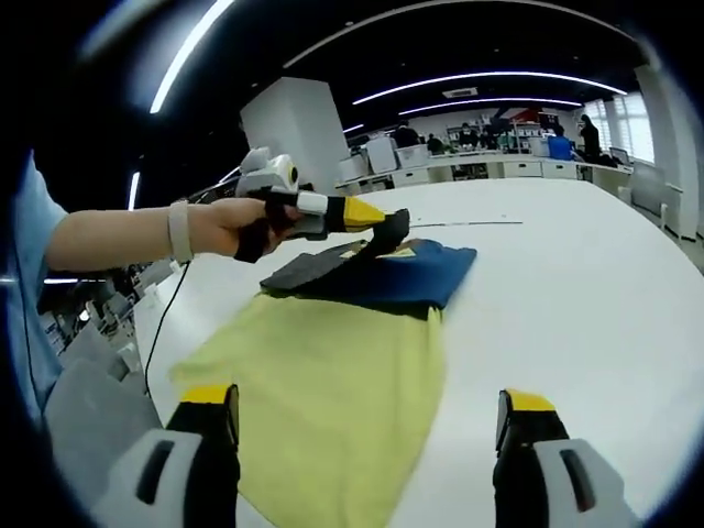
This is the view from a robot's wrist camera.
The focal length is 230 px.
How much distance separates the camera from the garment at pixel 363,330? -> 0.240 m
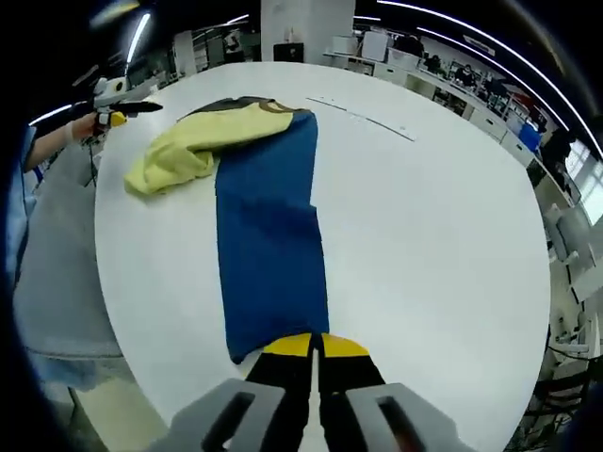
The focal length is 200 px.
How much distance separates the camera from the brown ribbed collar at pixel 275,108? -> 0.359 m
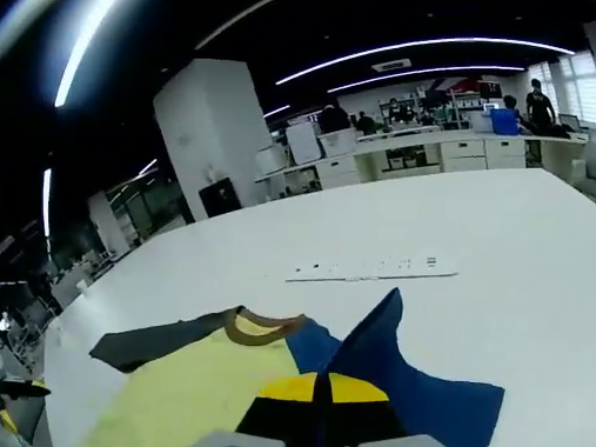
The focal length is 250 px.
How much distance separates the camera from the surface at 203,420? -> 0.188 m
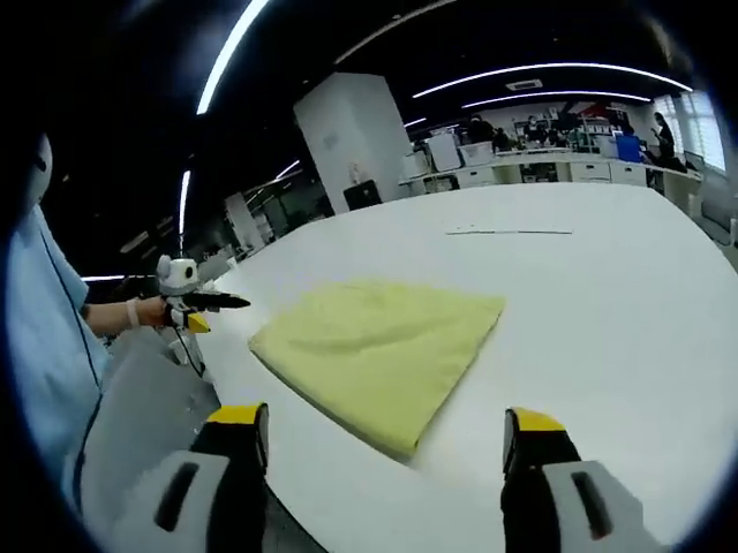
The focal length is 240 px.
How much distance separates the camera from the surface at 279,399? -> 0.260 m
